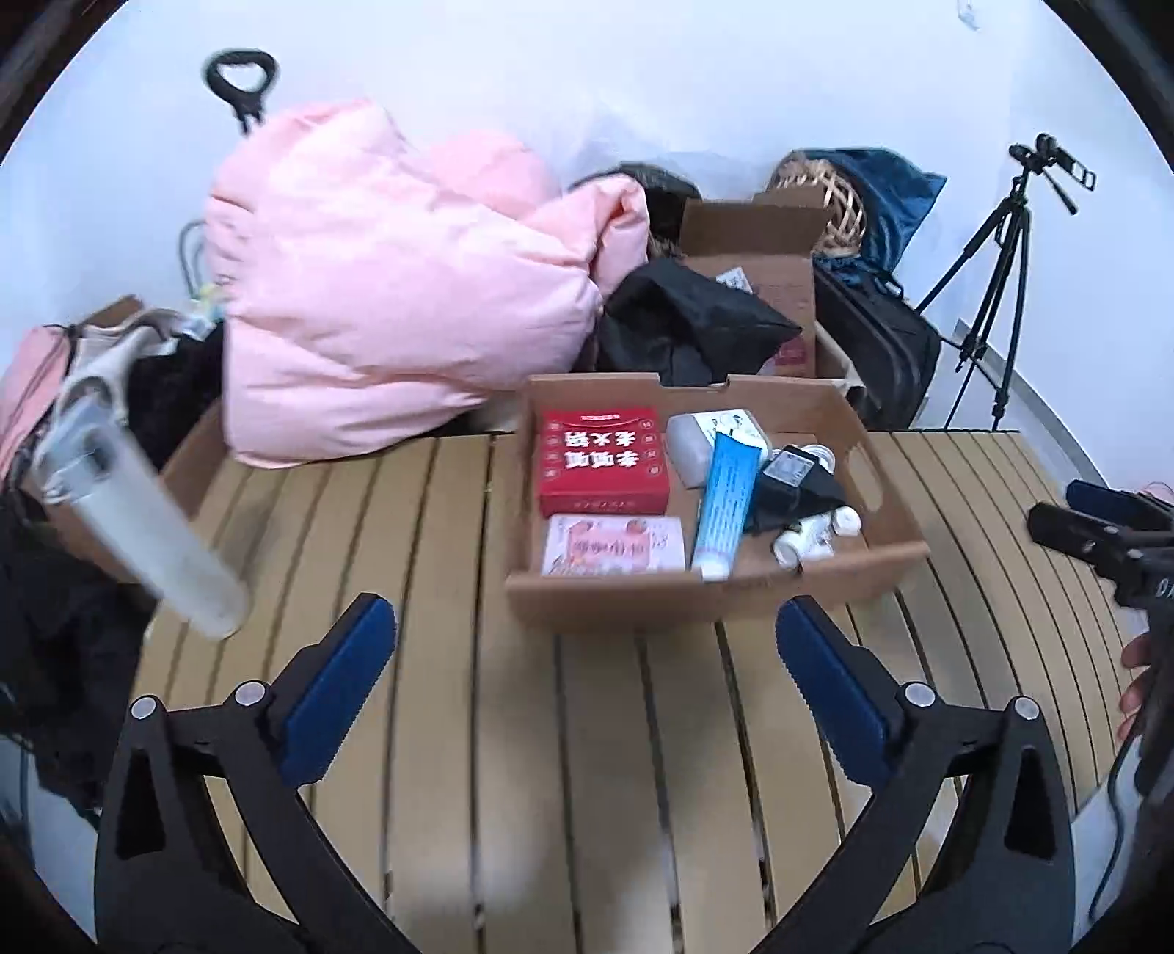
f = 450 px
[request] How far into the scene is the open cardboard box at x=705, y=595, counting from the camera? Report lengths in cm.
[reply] roughly 26.3 centimetres
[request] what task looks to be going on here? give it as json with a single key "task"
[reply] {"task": "picking up or packing items in an open cardboard box with grippers"}
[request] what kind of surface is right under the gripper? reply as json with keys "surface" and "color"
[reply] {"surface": "slatted tabletop", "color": "tan"}
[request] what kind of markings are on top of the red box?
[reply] white chinese characters
